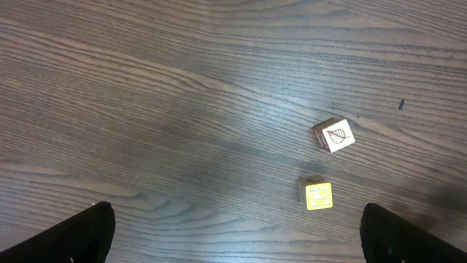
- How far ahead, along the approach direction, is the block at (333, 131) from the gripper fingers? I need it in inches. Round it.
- Approximately 7 in.
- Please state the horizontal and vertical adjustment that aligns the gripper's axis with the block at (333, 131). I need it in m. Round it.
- Move 0.11 m right and 0.05 m down.
